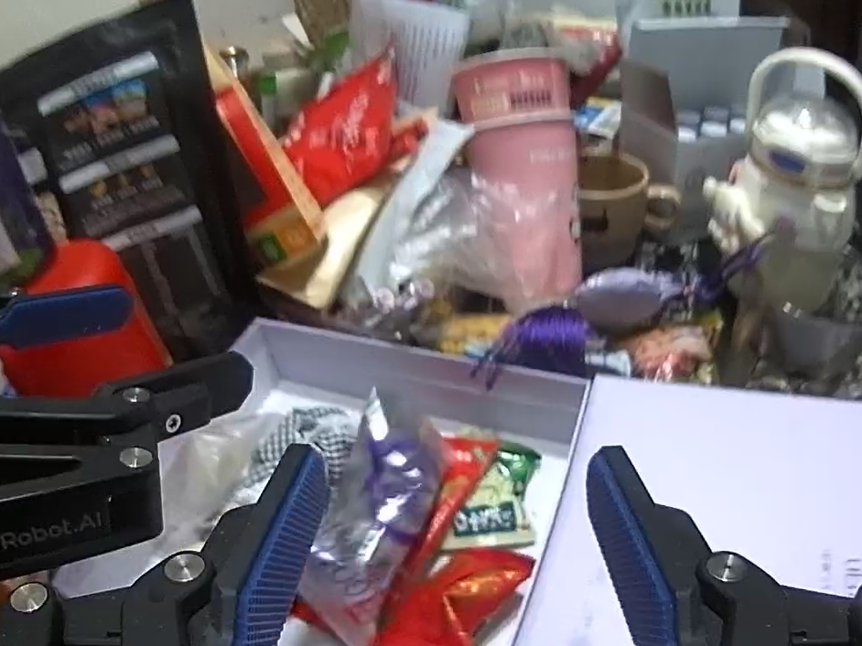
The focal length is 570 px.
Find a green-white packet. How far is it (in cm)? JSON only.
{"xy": [491, 507], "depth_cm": 28.3}
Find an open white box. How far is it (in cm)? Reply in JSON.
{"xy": [413, 369], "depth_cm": 32.9}
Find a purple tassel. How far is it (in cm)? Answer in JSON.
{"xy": [540, 335], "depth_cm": 30.5}
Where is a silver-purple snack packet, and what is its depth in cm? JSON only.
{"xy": [376, 507], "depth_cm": 24.0}
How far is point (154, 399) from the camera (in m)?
0.127
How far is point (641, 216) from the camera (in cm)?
43.5
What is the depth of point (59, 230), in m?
0.299
